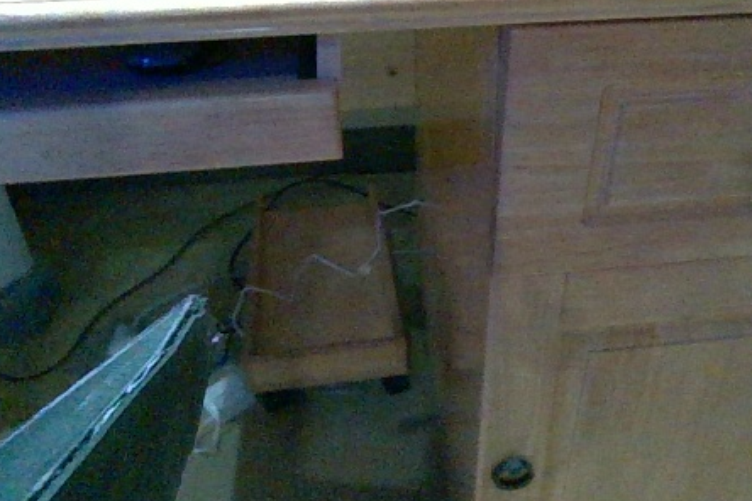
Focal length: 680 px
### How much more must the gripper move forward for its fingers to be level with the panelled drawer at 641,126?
Roughly 12.7 inches.

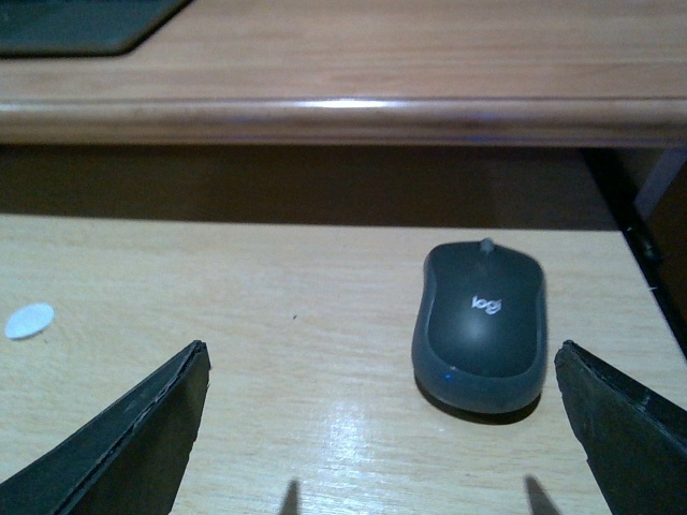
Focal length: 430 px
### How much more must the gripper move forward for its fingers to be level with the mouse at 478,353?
Roughly 2.0 inches.

